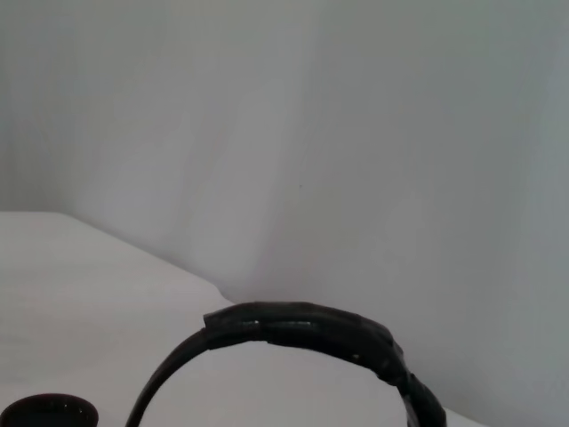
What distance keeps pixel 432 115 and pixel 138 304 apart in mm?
362

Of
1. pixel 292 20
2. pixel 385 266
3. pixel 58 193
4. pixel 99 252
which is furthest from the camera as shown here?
pixel 58 193

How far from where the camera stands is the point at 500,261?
1.595 feet

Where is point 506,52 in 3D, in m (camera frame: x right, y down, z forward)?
(0.190, -0.143, 0.478)

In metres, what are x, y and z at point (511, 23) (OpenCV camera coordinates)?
(0.193, -0.167, 0.475)

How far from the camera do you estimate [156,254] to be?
803 millimetres

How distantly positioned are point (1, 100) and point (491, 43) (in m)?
0.99

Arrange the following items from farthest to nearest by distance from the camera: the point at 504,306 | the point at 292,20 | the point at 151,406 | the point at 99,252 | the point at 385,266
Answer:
1. the point at 99,252
2. the point at 292,20
3. the point at 385,266
4. the point at 504,306
5. the point at 151,406

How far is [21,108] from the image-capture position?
3.454ft

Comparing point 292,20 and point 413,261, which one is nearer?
point 413,261

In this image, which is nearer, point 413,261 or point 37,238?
point 413,261

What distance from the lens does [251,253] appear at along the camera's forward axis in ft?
2.23

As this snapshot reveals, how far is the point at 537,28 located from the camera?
1.514 ft

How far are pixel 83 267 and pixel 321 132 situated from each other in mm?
339

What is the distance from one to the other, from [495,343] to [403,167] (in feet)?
0.61

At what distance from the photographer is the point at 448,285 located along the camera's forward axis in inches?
20.33

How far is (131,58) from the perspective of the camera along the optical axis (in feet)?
2.72

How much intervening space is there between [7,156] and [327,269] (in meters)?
0.81

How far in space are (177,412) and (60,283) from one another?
284mm

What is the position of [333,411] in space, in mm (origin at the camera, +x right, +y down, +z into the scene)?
(35, 157, 433)

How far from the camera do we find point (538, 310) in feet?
1.53

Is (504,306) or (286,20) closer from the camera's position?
(504,306)

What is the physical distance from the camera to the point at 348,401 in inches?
17.90
